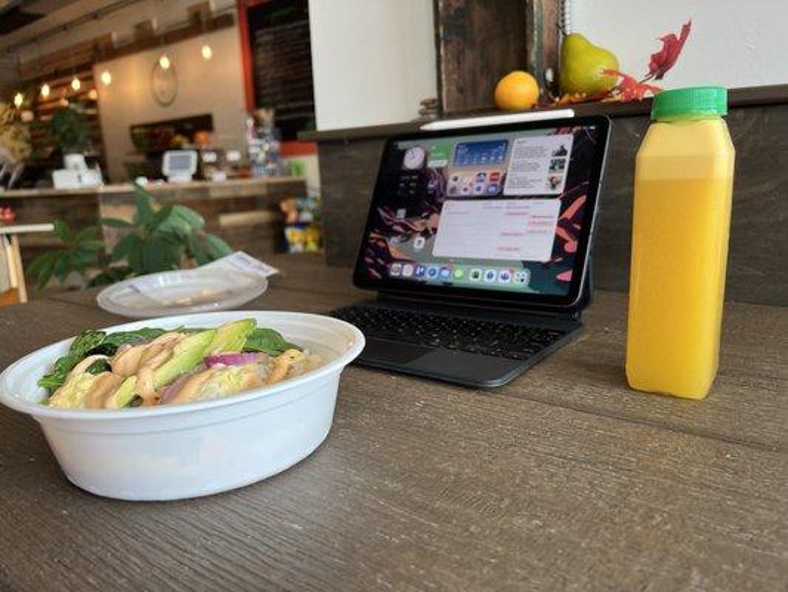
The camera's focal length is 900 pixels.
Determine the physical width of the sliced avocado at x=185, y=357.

about 1.7 centimeters

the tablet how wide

about 22.0 centimeters

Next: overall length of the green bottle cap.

about 4.7 centimeters

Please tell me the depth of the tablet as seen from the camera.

about 81.0 centimeters

